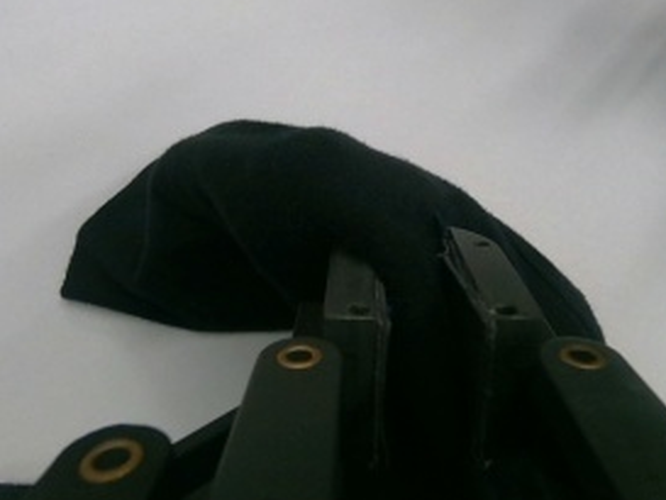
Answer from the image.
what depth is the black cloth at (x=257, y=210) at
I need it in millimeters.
approximately 103 mm
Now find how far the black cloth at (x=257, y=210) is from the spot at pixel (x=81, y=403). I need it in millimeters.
approximately 129 mm
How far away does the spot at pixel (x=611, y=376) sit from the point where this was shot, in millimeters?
approximately 65 mm
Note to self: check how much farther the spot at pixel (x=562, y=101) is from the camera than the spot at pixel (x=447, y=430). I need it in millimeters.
approximately 205 mm
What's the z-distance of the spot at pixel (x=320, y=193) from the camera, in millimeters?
approximately 97 mm
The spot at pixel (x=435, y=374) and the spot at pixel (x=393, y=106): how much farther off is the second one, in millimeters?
approximately 186 mm
